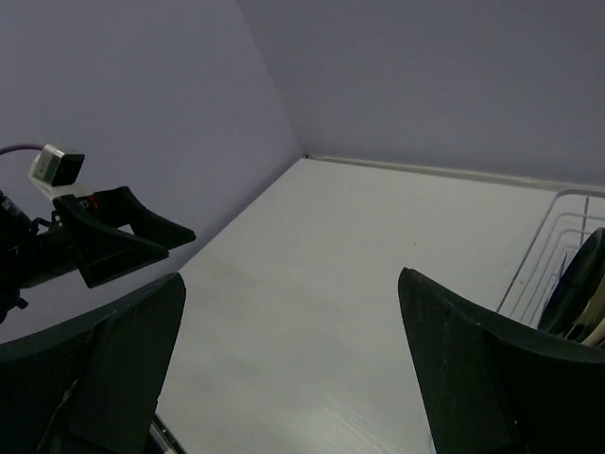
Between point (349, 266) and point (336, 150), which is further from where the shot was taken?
point (336, 150)
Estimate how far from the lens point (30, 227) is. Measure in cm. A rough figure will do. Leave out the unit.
41
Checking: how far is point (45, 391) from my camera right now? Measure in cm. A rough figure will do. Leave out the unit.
7
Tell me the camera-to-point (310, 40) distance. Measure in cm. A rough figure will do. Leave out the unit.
84
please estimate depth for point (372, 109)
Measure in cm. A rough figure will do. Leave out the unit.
85
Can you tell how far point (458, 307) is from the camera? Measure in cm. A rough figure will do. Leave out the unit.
10
